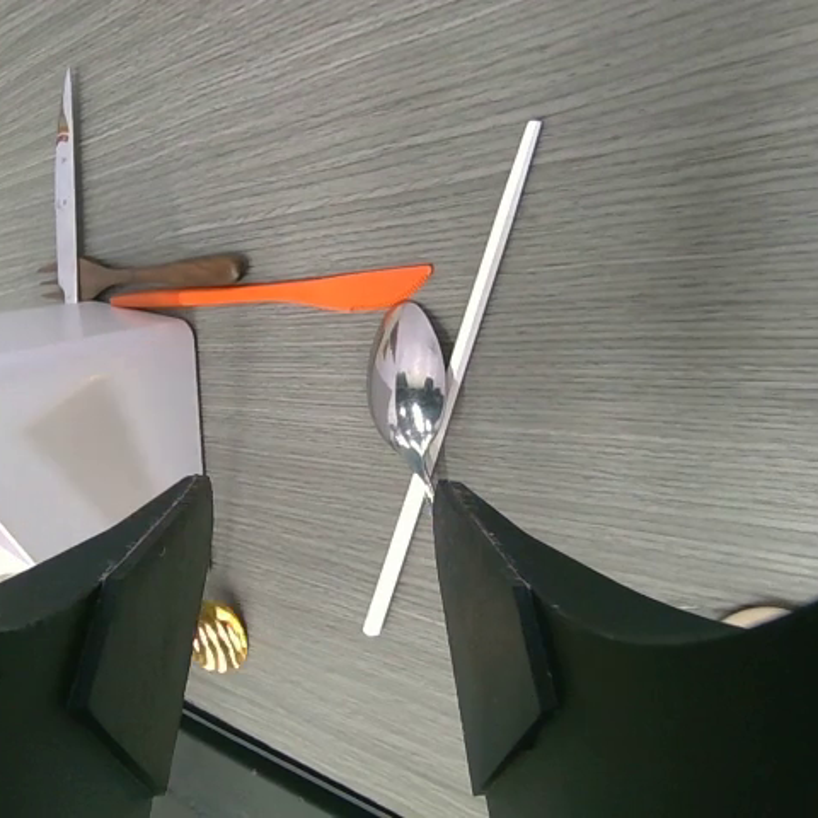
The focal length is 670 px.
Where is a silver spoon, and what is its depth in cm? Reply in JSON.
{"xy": [406, 375], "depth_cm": 23.8}
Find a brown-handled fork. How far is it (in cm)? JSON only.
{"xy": [213, 271], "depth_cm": 28.8}
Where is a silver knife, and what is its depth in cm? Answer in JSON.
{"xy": [65, 126], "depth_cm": 33.5}
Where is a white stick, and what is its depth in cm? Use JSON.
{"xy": [508, 205], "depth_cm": 20.3}
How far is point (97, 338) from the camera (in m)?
0.280
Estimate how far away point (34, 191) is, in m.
0.374
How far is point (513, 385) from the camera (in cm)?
22.1
